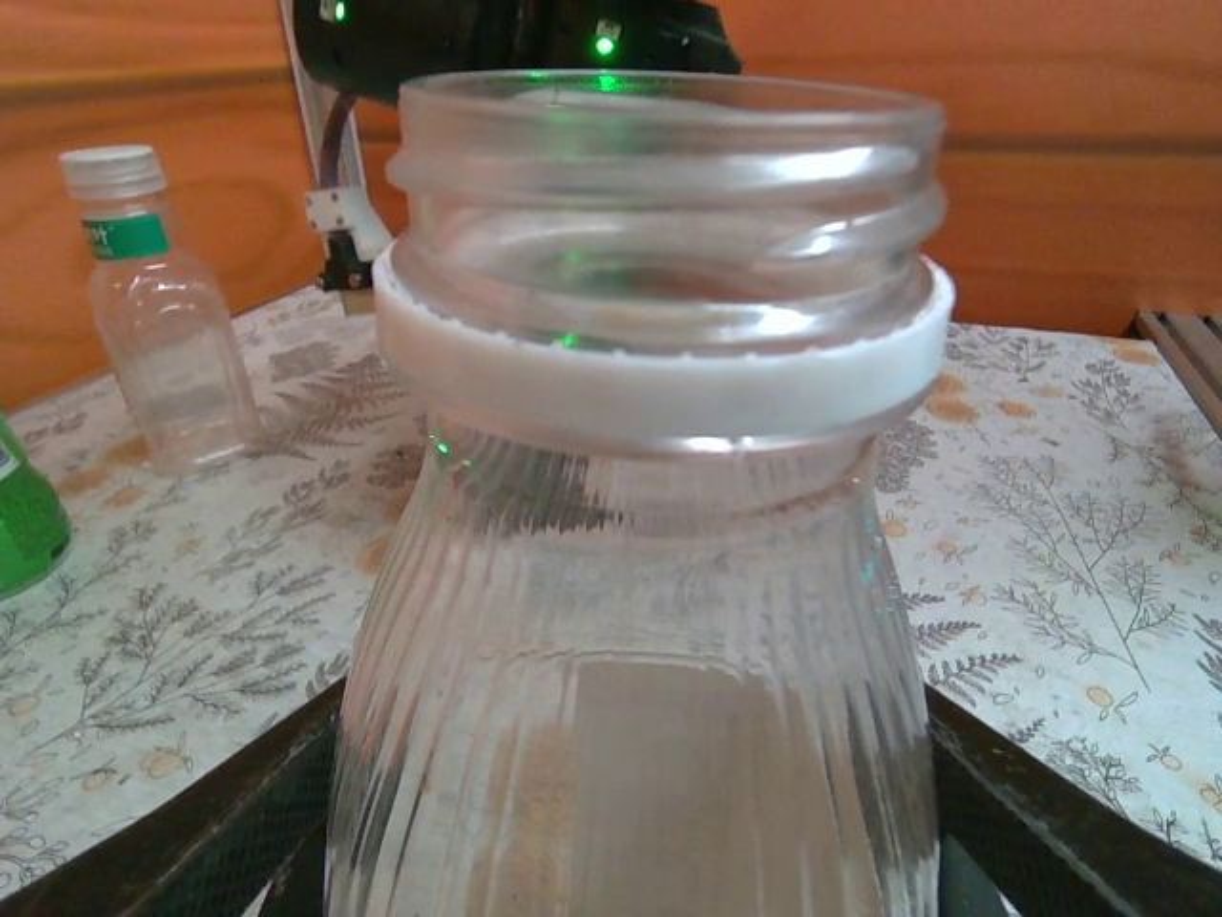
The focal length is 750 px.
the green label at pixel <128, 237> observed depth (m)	0.351
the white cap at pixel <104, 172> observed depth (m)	0.338
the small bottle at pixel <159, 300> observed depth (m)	0.364
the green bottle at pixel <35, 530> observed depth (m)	0.319
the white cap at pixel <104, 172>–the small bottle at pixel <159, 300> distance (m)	0.060
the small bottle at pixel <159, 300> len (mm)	160
